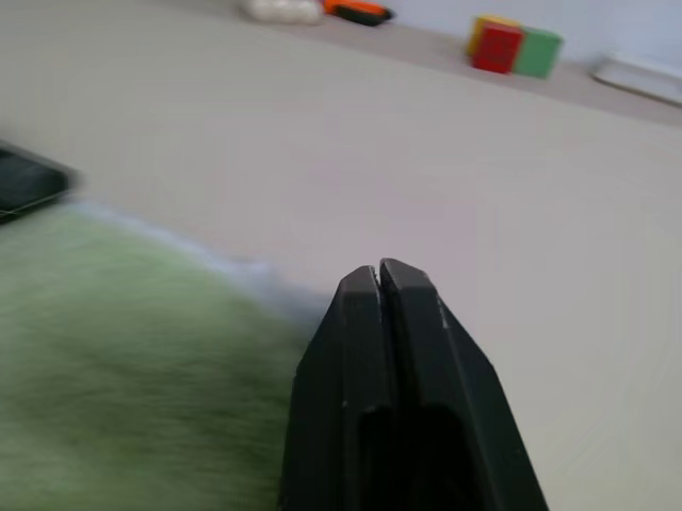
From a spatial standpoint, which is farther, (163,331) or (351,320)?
(163,331)

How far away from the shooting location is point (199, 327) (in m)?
0.10

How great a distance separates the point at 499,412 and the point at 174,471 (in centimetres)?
5.7

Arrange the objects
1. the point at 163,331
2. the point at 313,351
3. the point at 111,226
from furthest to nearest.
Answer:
the point at 111,226 → the point at 163,331 → the point at 313,351

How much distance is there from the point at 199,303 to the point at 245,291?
1.2 cm

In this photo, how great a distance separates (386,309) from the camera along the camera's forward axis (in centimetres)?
7.8

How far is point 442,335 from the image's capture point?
0.221 feet

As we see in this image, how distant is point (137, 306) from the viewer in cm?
10.2

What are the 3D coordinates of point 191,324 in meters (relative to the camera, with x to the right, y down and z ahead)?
(-0.035, 0.017, 0.099)

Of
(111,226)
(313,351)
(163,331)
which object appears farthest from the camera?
(111,226)

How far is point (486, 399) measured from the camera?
0.06m

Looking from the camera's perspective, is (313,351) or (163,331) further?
(163,331)

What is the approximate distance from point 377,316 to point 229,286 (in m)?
0.05

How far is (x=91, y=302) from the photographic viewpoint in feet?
0.33

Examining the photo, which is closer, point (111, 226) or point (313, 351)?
point (313, 351)

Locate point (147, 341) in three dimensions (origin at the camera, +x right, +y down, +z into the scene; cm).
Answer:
(-4.3, 2.0, 9.4)

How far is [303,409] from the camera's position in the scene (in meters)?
0.06

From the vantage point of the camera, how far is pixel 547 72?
44.1 cm

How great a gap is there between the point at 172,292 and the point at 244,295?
0.02 m

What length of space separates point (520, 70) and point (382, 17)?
0.20 meters

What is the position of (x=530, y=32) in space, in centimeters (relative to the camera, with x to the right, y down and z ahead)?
(19.2, -22.2, 42.2)

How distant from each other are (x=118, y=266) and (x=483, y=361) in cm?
9.3

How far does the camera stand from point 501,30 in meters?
0.42
